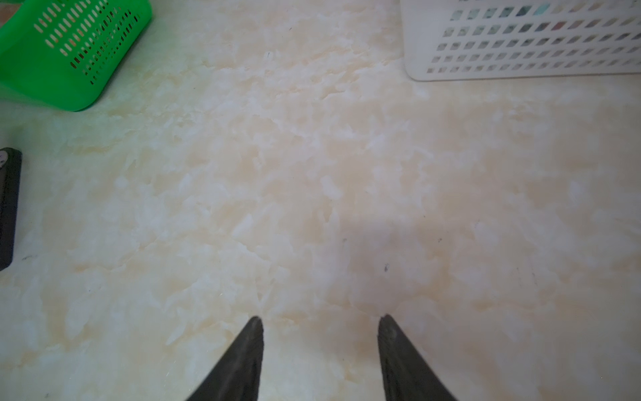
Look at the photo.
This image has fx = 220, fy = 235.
If you want to line up with the green basket near <65, 40>, is it a left or a right move? left
Going 200 millimetres along the direction the fingers point: short of the white basket near <466, 39> still? True or false? False.
How far sideways must you move the gripper to be aligned with the white basket near <466, 39>, in millimetres? 118 right
